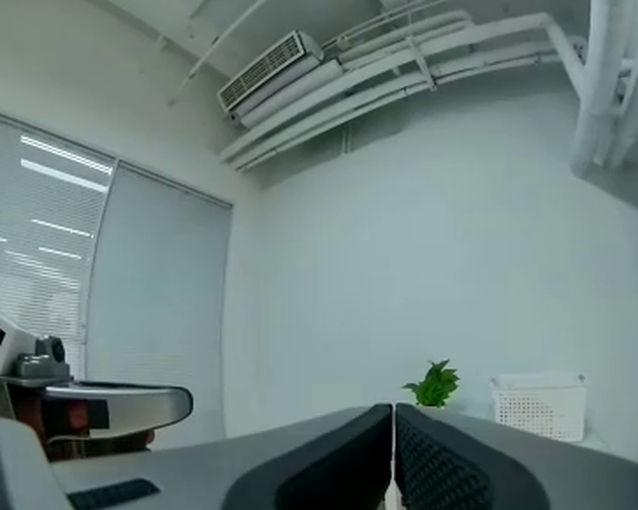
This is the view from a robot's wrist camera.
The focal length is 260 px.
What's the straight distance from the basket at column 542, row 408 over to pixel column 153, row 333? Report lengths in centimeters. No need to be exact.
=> Approximately 241 centimeters.
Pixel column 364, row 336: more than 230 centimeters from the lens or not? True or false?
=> False.
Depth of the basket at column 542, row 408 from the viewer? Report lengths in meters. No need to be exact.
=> Approximately 0.59 meters.
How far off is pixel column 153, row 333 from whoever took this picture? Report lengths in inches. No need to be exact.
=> Approximately 76 inches.
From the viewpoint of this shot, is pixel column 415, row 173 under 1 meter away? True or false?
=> False.
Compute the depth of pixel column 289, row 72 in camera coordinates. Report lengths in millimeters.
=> Approximately 1782 millimeters.
